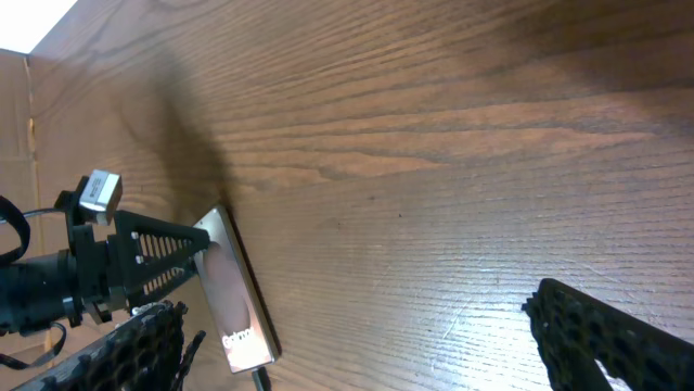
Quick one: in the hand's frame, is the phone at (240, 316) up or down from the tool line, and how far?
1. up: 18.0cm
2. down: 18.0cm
2
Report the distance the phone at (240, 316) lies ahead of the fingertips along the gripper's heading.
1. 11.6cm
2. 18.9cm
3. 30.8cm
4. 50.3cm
2
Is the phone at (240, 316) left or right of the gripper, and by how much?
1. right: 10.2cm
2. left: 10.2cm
2
